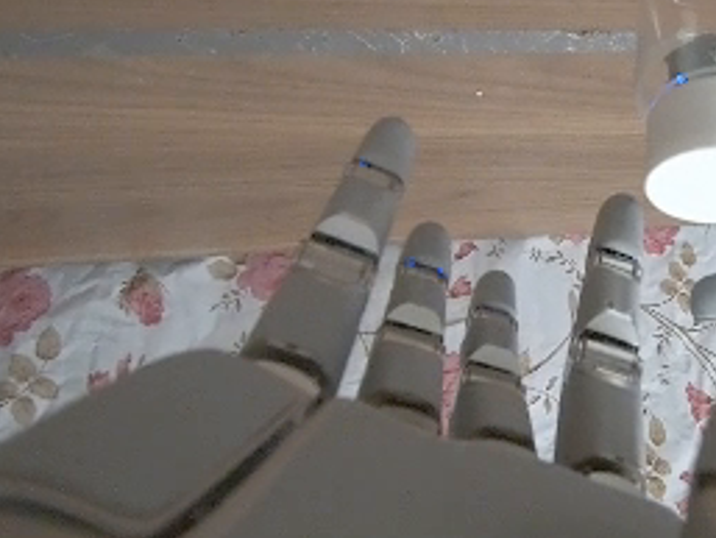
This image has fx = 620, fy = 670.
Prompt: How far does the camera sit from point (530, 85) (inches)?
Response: 15.9 in.

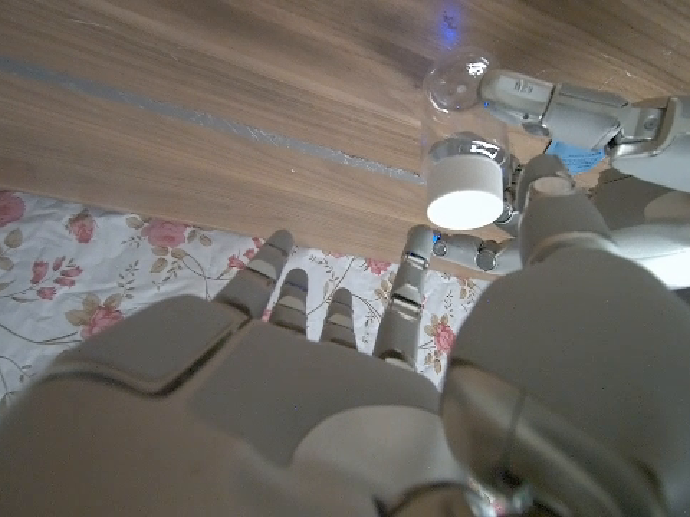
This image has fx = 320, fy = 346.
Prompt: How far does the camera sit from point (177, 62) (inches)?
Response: 11.1 in.

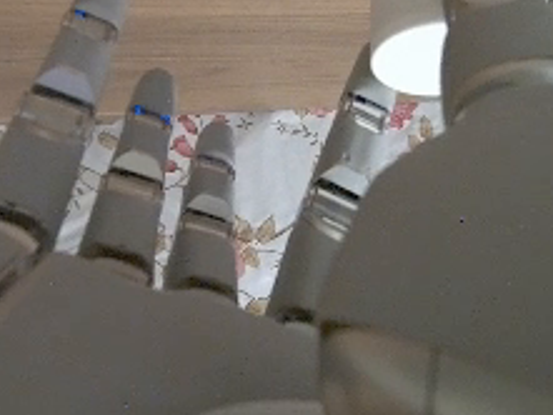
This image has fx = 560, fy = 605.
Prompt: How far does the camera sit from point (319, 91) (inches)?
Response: 22.4 in.

